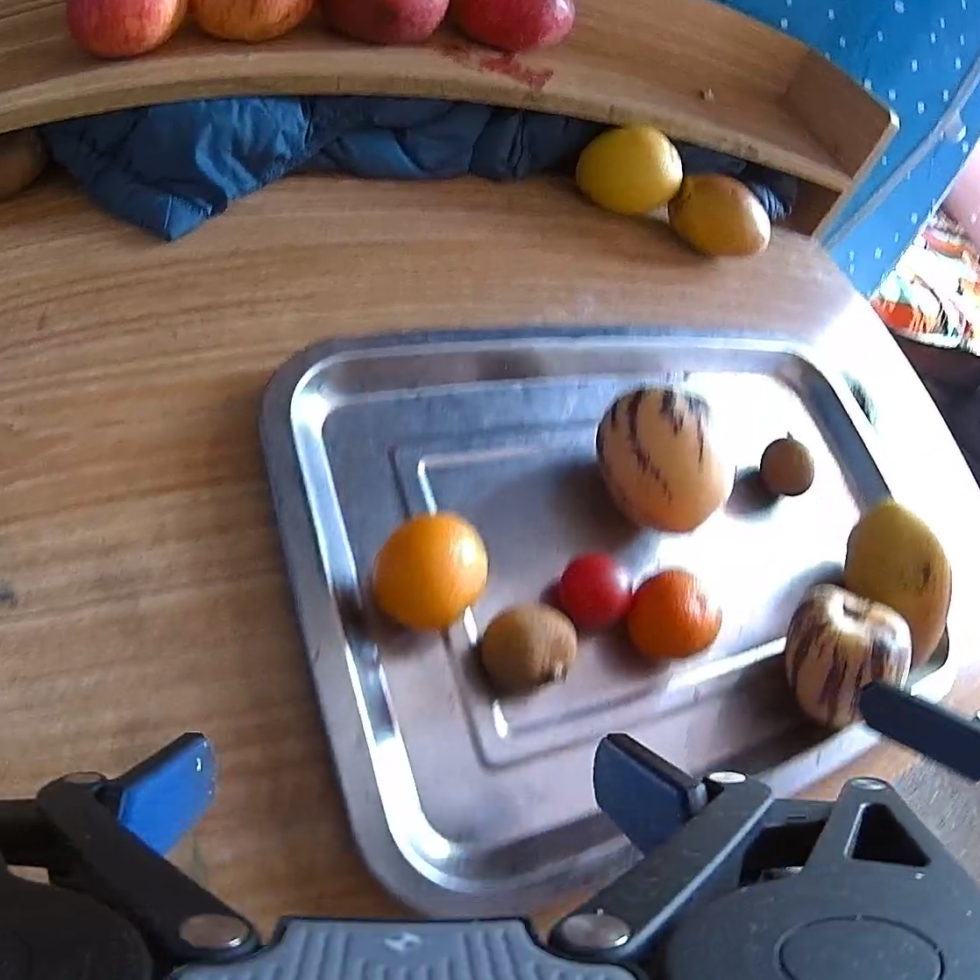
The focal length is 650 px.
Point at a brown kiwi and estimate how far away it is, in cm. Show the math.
Pixel: (529, 646)
Edge pixels: (482, 665), (573, 627)
Span in the image = sqrt((573 - 482)^2 + (665 - 627)^2) = 99 px
Actual span ≈ 3.0 cm
Distance from the camera = focal length * actual span / span in the image = 650 * 3.0 / 99 = 19.7 cm
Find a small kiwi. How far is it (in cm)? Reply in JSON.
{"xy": [787, 466], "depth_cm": 24.9}
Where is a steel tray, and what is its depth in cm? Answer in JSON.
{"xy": [330, 521], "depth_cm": 21.2}
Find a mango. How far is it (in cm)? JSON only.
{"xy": [899, 565], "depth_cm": 20.8}
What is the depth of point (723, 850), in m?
0.07
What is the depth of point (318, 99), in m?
0.26
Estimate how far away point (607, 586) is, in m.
0.21
